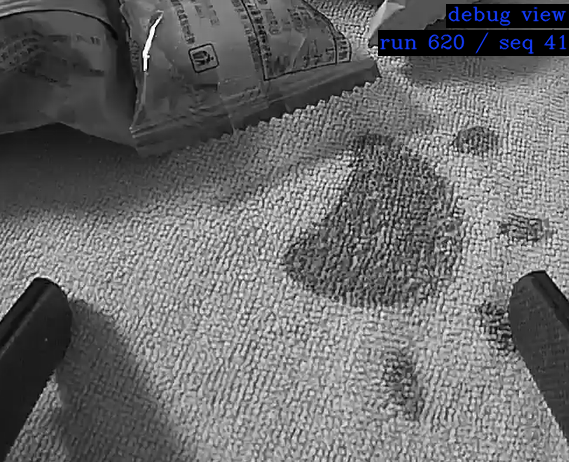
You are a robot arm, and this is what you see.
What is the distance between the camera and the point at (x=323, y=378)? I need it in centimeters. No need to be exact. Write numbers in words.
Eleven centimetres
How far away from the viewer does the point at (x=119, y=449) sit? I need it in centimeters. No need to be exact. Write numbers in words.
Ten centimetres
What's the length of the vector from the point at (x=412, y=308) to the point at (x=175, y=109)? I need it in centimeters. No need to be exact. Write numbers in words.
Seven centimetres
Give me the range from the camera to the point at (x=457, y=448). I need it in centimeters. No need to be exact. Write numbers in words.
Ten centimetres
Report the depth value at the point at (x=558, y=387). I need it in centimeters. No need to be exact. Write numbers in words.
Nine centimetres
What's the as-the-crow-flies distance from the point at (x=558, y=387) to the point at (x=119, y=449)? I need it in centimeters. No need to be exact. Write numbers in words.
Nine centimetres
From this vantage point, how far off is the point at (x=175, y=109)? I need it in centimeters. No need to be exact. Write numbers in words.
Twelve centimetres
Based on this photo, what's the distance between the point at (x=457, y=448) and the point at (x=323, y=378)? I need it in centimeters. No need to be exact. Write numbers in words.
Three centimetres
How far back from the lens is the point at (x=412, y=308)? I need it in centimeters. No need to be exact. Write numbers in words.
Twelve centimetres
